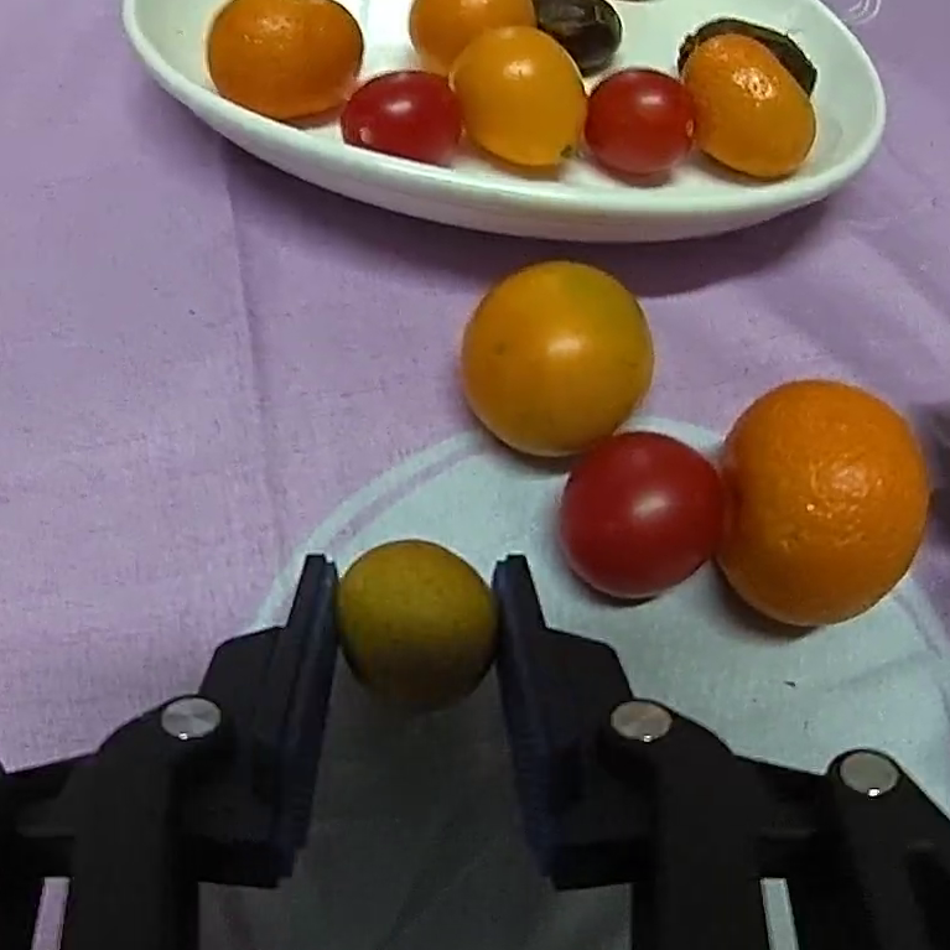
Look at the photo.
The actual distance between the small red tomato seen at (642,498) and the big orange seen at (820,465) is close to 1.2 inches.
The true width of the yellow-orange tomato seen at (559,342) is 1.5 inches.
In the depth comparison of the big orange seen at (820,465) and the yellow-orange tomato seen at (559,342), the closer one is the big orange.
